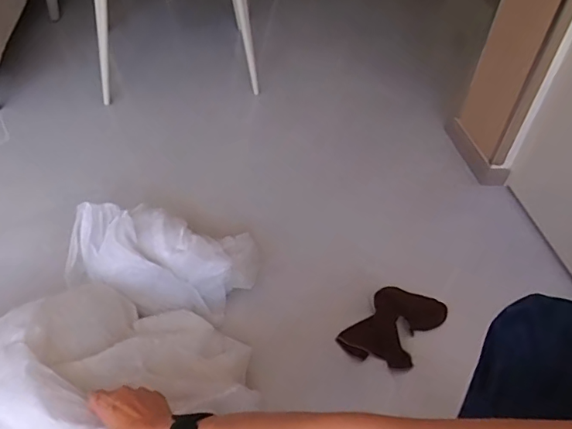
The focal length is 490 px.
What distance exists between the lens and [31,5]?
1744 millimetres

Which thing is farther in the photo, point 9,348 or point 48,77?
point 48,77

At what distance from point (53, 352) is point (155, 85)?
4.500 ft

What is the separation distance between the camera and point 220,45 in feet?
5.944

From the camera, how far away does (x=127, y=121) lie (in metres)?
1.846

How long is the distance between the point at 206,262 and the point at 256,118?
2.967 feet

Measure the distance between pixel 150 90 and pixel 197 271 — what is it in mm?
1157

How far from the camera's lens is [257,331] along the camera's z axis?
0.971 metres

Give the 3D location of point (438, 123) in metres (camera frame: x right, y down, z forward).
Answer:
(0.469, -0.280, 1.510)

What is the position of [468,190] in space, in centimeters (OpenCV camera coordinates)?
(51.0, -6.8, 137.0)

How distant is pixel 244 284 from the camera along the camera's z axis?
98.1 cm

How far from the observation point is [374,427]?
0.357m

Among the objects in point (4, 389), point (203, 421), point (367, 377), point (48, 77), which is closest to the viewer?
point (203, 421)

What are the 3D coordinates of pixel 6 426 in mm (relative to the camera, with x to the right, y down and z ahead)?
(-355, 269, 622)

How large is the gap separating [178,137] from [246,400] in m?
1.306

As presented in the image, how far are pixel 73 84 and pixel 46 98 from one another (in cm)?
12.0

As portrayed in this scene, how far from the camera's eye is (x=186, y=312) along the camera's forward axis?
90.5 centimetres

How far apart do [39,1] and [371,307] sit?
63.62 inches

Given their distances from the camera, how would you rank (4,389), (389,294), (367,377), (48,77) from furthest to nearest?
(48,77), (389,294), (367,377), (4,389)

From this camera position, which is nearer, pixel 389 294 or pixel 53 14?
pixel 389 294

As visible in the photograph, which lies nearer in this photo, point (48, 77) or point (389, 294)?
point (389, 294)

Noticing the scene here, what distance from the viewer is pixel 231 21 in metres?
1.831

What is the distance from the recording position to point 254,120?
5.692 feet
